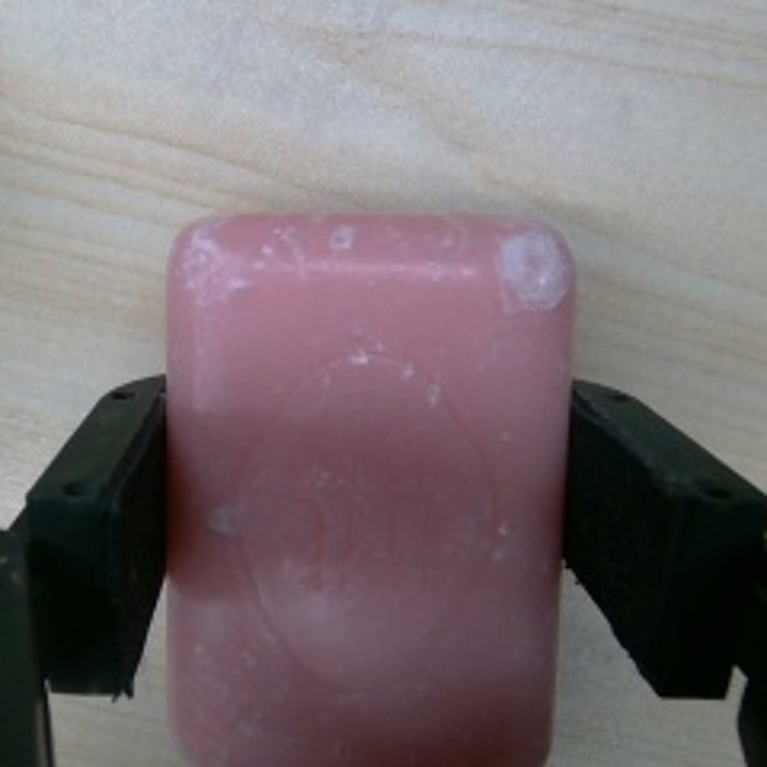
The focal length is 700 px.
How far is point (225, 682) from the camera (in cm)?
8.2
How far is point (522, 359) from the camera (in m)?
0.078
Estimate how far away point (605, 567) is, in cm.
7.9
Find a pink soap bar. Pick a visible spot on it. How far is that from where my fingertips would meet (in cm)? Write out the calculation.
Where the fingertips would meet: at (354, 423), depth ≈ 11.2 cm
Pink soap bar: at (372, 327), depth ≈ 7.8 cm
Forward = object depth − fingertip depth = 7.8 − 11.2 = -3.4 cm
Right of the fingertips ≈ -0.1 cm
Down from the fingertips ≈ -1.3 cm
Distance = √(forward² + right² + down²) = √((-3.4)² + (-0.1)² + (-1.3)²) = 3.6 cm
